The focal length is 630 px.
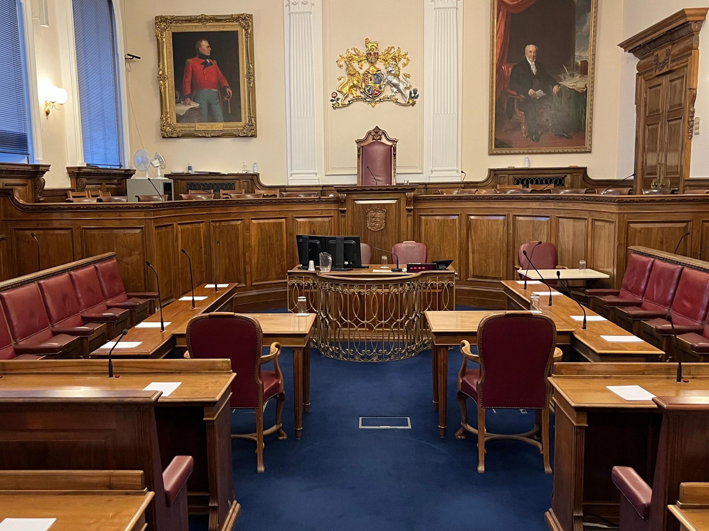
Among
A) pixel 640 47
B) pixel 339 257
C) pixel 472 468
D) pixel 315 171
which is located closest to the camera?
pixel 472 468

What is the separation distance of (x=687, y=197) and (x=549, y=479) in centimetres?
393

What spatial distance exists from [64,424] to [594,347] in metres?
2.95

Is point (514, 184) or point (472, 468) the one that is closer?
point (472, 468)

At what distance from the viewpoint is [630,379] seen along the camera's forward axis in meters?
2.98

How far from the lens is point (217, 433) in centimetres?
287

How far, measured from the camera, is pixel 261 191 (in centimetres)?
1065

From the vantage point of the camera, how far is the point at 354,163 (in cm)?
1094

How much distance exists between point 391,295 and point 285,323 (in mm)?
1520

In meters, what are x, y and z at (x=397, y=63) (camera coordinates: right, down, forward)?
(0.72, -3.42, 10.68)

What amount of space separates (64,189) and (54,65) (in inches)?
66.0

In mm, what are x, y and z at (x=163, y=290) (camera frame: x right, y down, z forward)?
(-2028, 267, 6528)

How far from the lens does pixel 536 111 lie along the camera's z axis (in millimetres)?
10689

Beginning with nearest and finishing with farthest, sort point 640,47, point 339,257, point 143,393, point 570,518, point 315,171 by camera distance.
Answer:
1. point 143,393
2. point 570,518
3. point 339,257
4. point 640,47
5. point 315,171

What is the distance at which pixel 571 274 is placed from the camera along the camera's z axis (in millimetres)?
6543

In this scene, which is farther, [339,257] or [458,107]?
[458,107]

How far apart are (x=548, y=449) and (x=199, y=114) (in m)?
8.81

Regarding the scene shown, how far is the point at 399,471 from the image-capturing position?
12.1 feet

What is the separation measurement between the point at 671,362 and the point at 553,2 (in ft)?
27.0

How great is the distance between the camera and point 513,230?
322 inches

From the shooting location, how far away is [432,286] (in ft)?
20.2

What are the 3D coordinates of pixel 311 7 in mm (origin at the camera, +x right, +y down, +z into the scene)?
(-726, -4356, 10538)

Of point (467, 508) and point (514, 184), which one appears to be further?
point (514, 184)
